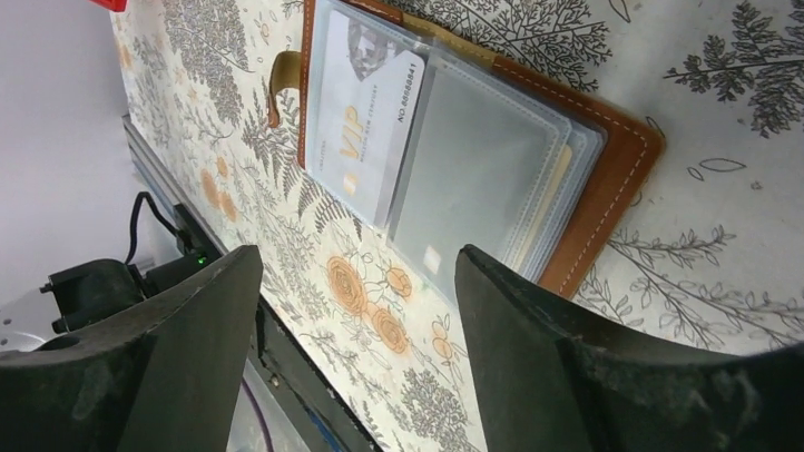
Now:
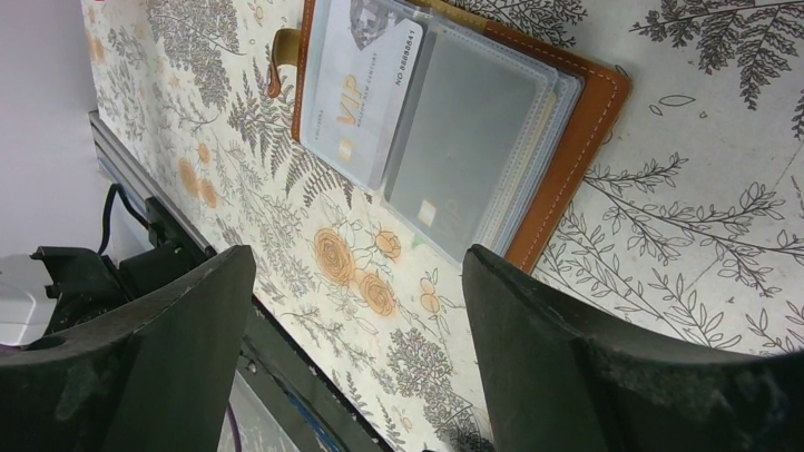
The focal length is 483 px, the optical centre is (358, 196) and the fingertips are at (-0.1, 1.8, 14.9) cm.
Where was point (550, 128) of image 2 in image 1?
[566, 186]
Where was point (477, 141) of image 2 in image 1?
[483, 192]
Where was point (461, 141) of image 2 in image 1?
[466, 189]
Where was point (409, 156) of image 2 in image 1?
[411, 199]
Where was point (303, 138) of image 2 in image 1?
[308, 168]
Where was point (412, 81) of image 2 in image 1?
[414, 119]
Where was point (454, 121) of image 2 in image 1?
[459, 167]
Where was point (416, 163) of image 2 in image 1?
[419, 207]
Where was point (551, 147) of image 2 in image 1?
[569, 206]
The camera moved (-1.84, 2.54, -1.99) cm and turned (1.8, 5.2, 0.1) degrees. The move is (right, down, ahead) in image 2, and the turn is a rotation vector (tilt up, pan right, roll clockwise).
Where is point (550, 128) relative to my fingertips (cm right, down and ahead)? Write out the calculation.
In image 1: (566, 186)
Lens distortion: small
Corrected for the turn = (566, 186) rotated by (-1.8, -5.2, -0.1) degrees = (516, 201)
Disparity in y = 201 − 128 = 73 px
Pixels from centre = 201 − 196 = 5 px
Depth = (focal length × move down − pixels from centre × move ahead) ÷ disparity = (483 × 2.54 − 5 × (-1.99)) ÷ 73 = (1226.82 − (-9.95)) ÷ 73 = 1236.77 ÷ 73 = 16.9 cm
Right of the camera = (x − centre x) × depth ÷ focal length = (550 − 358) × 16.9 ÷ 483 = 6.7 cm
Down from the camera = (y − centre y) × depth ÷ focal length = (128 − 196) × 16.9 ÷ 483 = -2.4 cm
From the fingertips = (right, down, depth) − fingertips = (6.7, -2.4, 16.9) − (-0.1, 1.8, 14.9) = (6.8, -4.2, 2.0) cm
Between the fingers? no
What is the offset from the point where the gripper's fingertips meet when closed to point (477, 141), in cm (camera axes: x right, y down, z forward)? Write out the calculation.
In image 1: (483, 192)
Lens distortion: small
Corrected for the turn = (483, 192) rotated by (-1.8, -5.2, -0.1) degrees = (437, 207)
Disparity in y = 207 − 141 = 66 px
Pixels from centre = 207 − 196 = 11 px
Depth = (focal length × move down − pixels from centre × move ahead) ÷ disparity = (483 × 2.54 − 11 × (-1.99)) ÷ 66 = (1226.82 − (-21.89)) ÷ 66 = 1248.71 ÷ 66 = 18.9 cm
Right of the camera = (x − centre x) × depth ÷ focal length = (477 − 358) × 18.9 ÷ 483 = 4.7 cm
Down from the camera = (y − centre y) × depth ÷ focal length = (141 − 196) × 18.9 ÷ 483 = -2.2 cm
From the fingertips = (right, down, depth) − fingertips = (4.7, -2.2, 18.9) − (-0.1, 1.8, 14.9) = (4.8, -4.0, 4.0) cm
Between the fingers? no
